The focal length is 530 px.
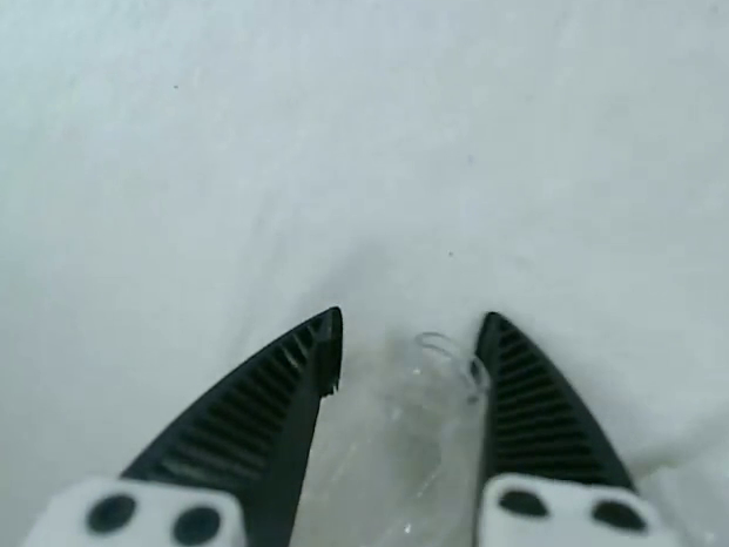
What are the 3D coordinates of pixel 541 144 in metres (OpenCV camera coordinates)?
(0.038, -0.028, 0.114)

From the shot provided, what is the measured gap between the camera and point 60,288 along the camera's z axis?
0.639ft

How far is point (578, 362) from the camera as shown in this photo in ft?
0.399

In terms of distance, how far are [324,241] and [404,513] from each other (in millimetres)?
80

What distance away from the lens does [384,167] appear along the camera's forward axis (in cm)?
13.4

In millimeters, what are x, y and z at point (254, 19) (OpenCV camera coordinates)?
(-30, -69, 145)

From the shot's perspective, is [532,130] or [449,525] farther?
[449,525]

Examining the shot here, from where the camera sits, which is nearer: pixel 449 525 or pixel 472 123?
pixel 472 123

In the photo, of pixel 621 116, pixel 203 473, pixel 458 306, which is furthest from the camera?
pixel 458 306

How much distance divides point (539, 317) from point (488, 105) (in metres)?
0.050

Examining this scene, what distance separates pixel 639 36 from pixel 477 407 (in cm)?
9.1

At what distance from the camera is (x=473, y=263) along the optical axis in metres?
0.128

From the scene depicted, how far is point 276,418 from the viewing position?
9.7 centimetres

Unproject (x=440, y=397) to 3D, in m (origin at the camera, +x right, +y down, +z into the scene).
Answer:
(0.020, 0.033, 0.139)

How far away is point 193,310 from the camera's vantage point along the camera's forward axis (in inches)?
6.64

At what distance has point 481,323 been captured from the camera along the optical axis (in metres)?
0.130

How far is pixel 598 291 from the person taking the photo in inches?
4.60

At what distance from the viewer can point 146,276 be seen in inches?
6.87

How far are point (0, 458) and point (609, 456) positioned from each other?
0.839 feet

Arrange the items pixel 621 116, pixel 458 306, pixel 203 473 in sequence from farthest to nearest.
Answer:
1. pixel 458 306
2. pixel 621 116
3. pixel 203 473

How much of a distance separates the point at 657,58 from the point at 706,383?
6.8 centimetres

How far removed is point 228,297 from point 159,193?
0.135ft
